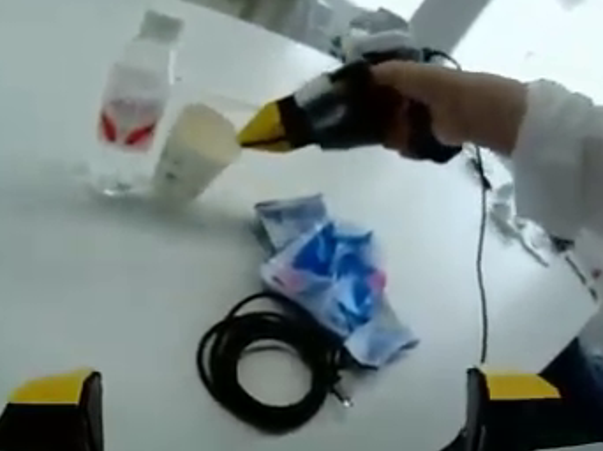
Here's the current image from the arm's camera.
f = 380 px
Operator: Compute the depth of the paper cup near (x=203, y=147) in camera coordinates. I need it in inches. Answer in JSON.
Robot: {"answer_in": 12.8}
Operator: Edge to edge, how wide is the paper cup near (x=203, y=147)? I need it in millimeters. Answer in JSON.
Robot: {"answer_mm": 59}
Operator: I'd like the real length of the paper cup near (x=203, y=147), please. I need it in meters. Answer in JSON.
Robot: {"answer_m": 0.097}
